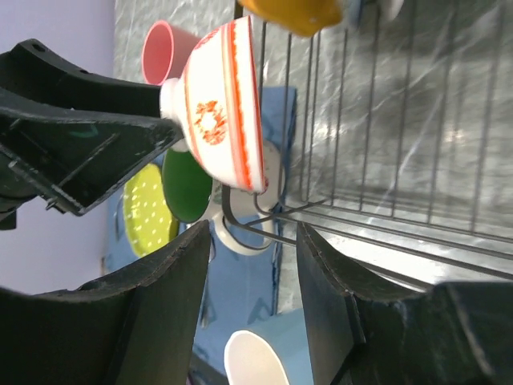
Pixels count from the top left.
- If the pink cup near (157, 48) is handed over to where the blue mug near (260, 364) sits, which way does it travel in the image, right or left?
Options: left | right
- right
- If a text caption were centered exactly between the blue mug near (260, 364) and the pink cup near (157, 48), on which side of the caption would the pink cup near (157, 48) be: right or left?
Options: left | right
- left
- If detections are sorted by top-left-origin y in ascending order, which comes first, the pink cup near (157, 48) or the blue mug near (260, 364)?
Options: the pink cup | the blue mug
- the pink cup
